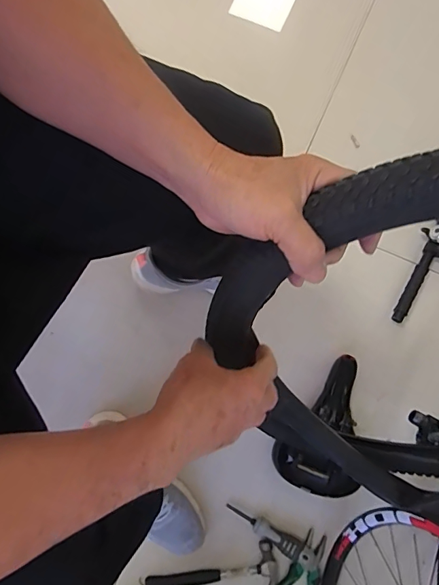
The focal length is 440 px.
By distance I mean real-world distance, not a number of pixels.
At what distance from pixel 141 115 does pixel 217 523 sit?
0.712m

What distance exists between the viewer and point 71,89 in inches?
12.15

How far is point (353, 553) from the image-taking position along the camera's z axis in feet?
2.300

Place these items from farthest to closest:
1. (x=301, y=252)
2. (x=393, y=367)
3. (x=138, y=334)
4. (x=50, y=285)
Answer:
(x=138, y=334), (x=393, y=367), (x=50, y=285), (x=301, y=252)

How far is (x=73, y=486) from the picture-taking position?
291 mm

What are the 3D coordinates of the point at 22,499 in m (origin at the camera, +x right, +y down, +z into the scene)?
(-0.121, 0.126, 0.270)

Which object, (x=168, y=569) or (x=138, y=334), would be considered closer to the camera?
(x=168, y=569)

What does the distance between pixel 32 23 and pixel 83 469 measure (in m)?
0.294

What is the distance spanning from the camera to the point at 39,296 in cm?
41.9

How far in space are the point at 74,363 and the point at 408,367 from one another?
652 millimetres

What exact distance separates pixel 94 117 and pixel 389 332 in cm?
72.9

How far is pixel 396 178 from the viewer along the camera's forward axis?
27.1 cm

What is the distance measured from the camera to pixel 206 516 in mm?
778

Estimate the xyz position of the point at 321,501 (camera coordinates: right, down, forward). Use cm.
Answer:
(18.3, 37.7, 79.5)

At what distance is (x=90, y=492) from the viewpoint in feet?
0.979

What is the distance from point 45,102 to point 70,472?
0.259 m

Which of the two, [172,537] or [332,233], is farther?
[172,537]

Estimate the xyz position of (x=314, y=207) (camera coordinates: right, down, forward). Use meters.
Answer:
(0.066, -0.060, 0.310)

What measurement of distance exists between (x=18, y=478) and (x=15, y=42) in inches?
11.10

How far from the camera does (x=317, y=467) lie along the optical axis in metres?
0.772

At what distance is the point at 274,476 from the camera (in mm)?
806

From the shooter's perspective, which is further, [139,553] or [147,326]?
[147,326]

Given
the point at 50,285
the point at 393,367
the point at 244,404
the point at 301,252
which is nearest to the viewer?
the point at 301,252
